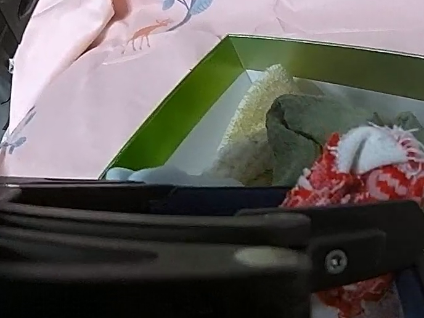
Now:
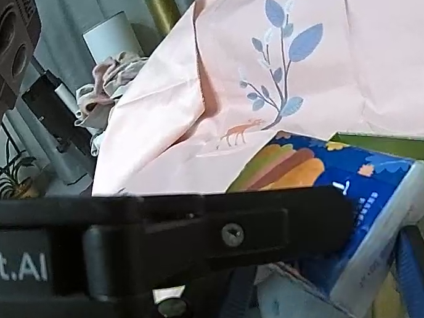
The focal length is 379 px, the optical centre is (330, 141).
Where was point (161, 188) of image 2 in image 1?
[69, 105]
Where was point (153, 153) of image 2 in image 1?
[63, 64]
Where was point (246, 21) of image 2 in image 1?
out of view
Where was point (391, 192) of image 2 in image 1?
moved
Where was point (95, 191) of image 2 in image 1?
[12, 112]
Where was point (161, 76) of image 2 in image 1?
out of view
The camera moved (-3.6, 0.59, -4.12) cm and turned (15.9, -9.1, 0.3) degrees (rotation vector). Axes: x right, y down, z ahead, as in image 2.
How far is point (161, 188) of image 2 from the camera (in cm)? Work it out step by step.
Same point in image 1: (69, 105)
Lens distortion: too large to triangulate
Depth ≈ 47.8 cm
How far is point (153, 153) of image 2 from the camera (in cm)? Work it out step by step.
Same point in image 1: (63, 64)
Lens distortion: too large to triangulate
Depth ≈ 59.8 cm
